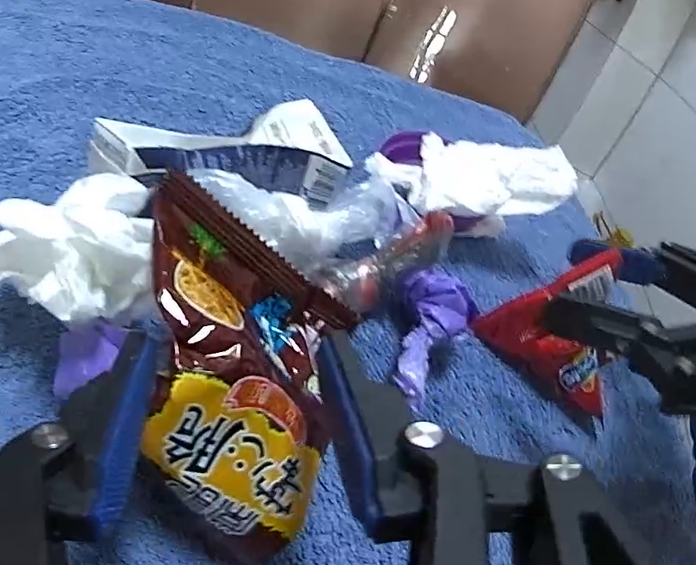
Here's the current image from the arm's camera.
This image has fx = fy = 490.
Along the camera's viewing axis, the spot at pixel 53,28 is 0.29 metres out.
The distance between the camera and the spot at pixel 384,34 comes out to 1.05 metres.
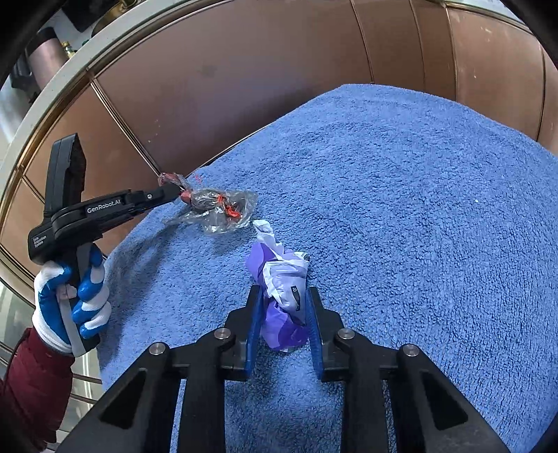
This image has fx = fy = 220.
Along the camera's viewing axis, the spot at pixel 134,379 is 0.05 metres out.
The distance between the camera and the spot at pixel 113,291 comes out to 0.22 metres.
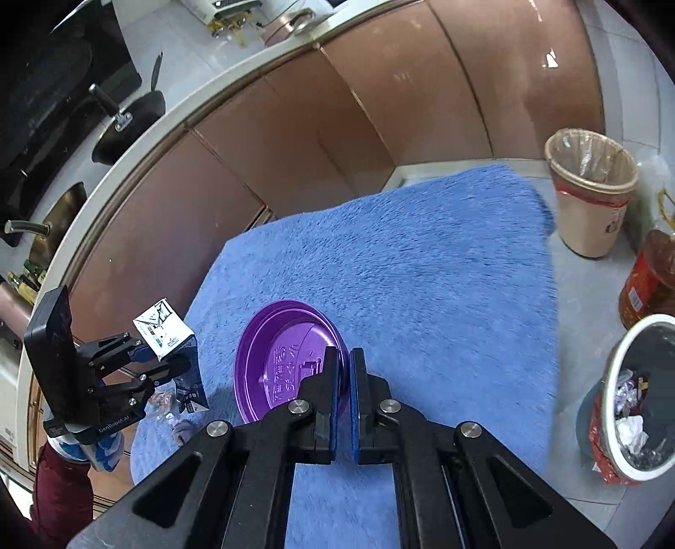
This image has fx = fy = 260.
Along the camera's viewing axis, the spot at pixel 456,215 is 0.23 metres out.
The distance between the camera and the spot at pixel 384,485 comes out to 0.14 metres.
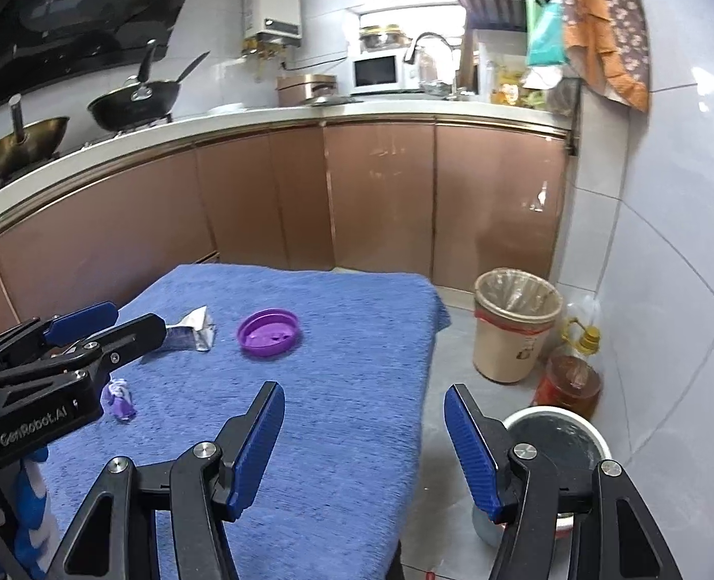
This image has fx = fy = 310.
Along the camera's viewing axis, the spot at pixel 130,404 is 0.30 metres out.
The distance between the camera and the spot at pixel 366,281 comes out to 0.54 metres.
